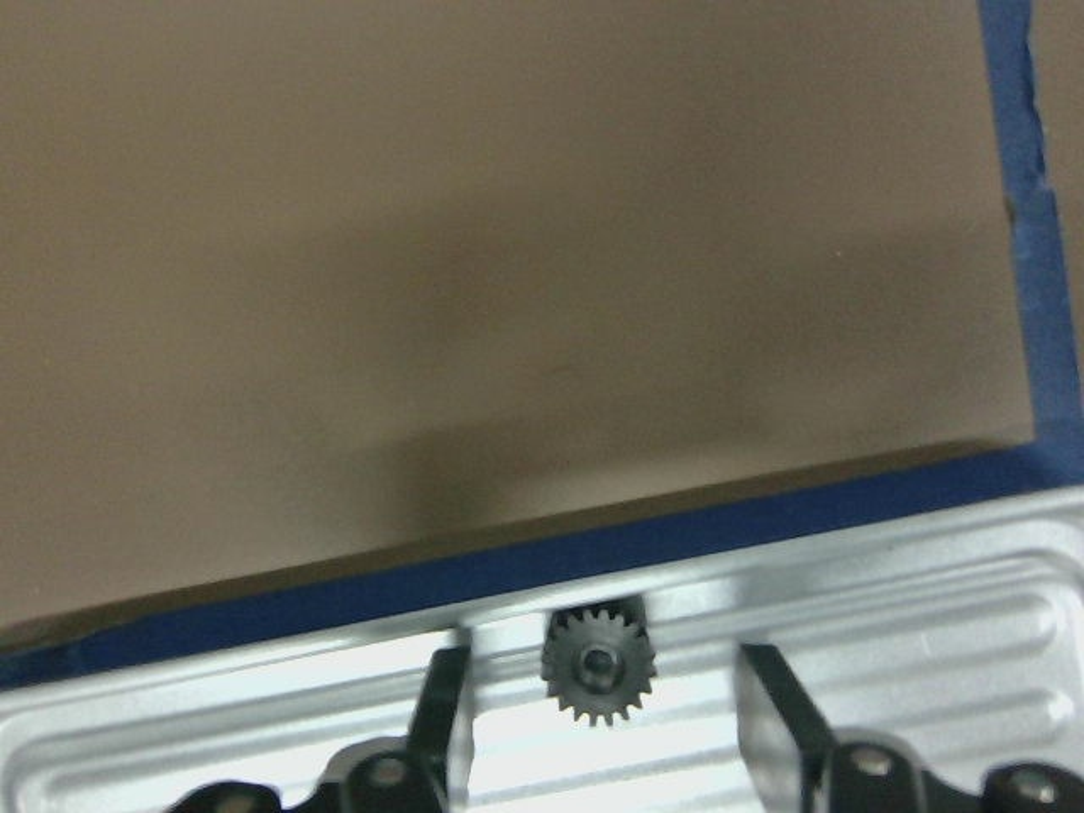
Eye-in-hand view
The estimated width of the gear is 2.0 centimeters.
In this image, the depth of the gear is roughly 14.5 centimeters.
